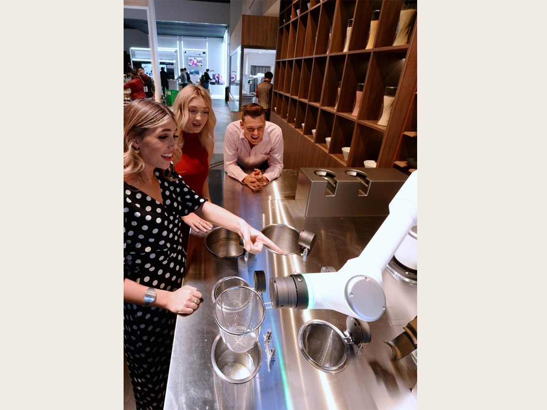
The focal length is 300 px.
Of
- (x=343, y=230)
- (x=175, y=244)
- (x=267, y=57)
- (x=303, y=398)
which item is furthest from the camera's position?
(x=267, y=57)

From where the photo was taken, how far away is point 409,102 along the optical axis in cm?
207

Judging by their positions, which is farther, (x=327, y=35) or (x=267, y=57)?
(x=267, y=57)

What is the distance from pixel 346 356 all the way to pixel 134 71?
31.0 feet

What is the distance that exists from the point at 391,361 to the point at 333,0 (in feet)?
12.5

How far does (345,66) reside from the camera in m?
2.95

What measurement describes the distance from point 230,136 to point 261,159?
1.21 feet

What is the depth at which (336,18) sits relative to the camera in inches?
125

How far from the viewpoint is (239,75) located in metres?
9.28

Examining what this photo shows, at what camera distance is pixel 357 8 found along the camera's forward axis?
2.67 m

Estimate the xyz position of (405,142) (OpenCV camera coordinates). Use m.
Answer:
(0.95, -0.45, 2.14)

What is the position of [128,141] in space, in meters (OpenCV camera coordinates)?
(-0.57, -0.25, 1.15)

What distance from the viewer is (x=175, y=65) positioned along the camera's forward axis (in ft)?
55.7

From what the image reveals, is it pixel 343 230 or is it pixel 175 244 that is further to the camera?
pixel 343 230

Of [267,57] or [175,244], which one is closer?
[175,244]

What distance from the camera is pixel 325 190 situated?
5.49 feet

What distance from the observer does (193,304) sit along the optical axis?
40.0 inches

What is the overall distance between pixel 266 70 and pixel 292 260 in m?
9.04

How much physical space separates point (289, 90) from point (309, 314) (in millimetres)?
4793

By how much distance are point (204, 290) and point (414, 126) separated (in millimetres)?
1832

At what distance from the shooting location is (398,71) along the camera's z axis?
2.43 meters

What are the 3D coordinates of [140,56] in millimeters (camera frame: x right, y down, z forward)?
(-7250, -8102, 16048)

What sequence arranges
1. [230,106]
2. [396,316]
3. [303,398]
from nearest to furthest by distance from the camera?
[303,398]
[396,316]
[230,106]
